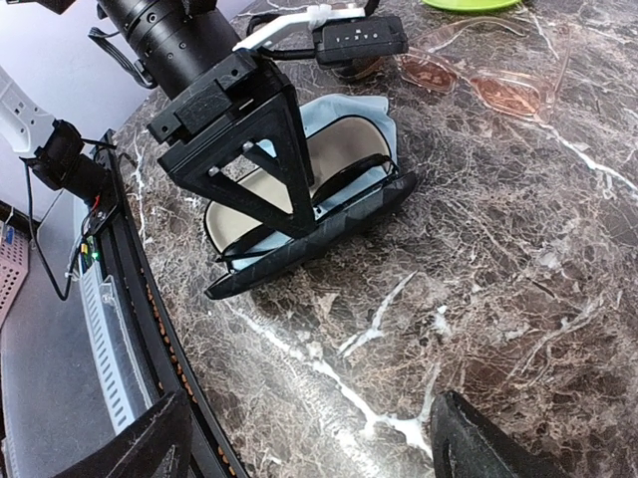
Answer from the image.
Let me know whether pixel (366, 436) is farther from the camera than 100mm. Answer yes or no. Yes
what is distance of pixel (477, 305) to the camera About 187mm
which is deeper pixel (544, 54) or pixel (99, 202) Pixel (99, 202)
